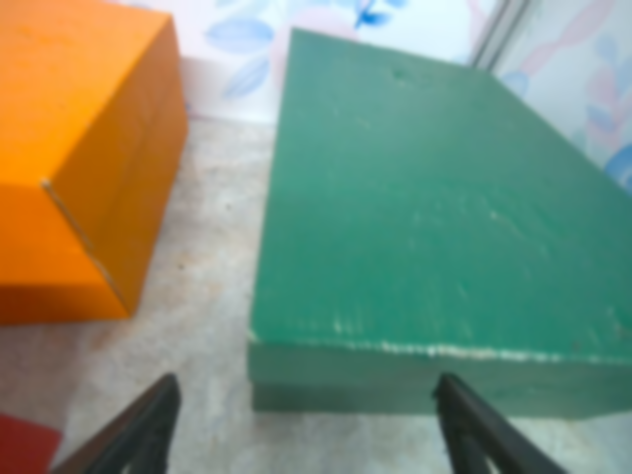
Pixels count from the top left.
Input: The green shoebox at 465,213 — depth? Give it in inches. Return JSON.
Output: {"result_in": 5.6}
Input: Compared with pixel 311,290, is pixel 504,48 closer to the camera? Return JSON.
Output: {"result": false}
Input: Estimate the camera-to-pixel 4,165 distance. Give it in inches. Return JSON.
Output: {"result_in": 4.2}
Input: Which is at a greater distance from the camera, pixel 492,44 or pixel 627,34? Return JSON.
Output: {"result": "pixel 492,44"}
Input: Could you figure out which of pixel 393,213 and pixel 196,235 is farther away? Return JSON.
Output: {"result": "pixel 196,235"}
